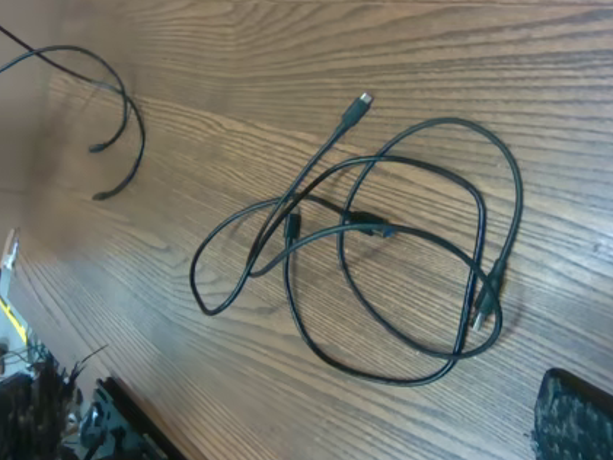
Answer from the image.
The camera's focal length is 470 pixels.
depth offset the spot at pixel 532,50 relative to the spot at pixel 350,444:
-7.7 cm
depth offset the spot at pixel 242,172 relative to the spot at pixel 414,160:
12.7 cm
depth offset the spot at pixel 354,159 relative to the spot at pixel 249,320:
-7.8 cm
